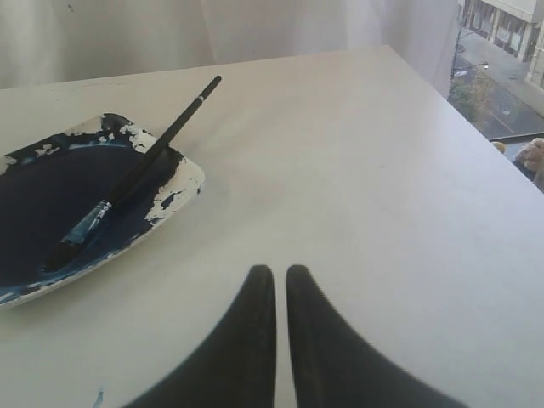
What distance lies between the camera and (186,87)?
2.136ft

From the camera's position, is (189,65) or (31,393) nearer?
(31,393)

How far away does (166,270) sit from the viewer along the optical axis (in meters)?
0.341

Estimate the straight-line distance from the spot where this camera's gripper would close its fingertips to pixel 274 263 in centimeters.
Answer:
22.0

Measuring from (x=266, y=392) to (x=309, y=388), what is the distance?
0.069 feet

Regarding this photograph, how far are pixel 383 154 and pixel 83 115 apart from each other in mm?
417

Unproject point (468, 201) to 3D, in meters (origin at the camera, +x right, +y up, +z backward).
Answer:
(0.178, -0.014, -0.380)

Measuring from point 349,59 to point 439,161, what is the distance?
323 mm

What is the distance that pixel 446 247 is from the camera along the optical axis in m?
0.337

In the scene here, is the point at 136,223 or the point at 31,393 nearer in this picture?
the point at 31,393

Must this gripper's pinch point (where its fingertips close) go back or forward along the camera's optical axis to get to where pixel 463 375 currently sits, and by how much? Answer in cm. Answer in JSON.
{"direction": "forward", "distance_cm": 13.3}

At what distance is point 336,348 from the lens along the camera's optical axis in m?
0.075

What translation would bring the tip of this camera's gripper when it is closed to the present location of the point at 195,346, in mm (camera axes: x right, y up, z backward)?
(-52, -74, -163)

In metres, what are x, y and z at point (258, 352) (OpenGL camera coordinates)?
(-0.002, -0.030, -0.076)

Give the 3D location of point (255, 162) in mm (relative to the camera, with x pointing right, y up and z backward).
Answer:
(-18, 26, -462)

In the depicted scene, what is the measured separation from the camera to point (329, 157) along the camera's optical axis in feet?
1.504

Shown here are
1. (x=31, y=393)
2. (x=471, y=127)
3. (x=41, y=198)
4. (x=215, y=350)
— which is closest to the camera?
(x=215, y=350)

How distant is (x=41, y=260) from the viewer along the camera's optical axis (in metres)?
0.354

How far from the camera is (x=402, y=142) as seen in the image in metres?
0.472

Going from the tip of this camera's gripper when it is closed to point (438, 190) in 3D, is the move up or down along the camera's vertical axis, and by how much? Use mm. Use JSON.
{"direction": "up", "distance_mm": 29}

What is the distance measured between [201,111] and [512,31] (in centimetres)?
252.2

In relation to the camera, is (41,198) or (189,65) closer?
(41,198)

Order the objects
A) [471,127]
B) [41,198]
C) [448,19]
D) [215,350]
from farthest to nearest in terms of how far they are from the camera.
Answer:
[448,19] > [471,127] > [41,198] > [215,350]

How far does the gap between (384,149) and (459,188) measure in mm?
95

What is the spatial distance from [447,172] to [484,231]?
0.282 feet

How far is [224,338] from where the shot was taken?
0.081m

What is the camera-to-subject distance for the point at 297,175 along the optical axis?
1.427 ft
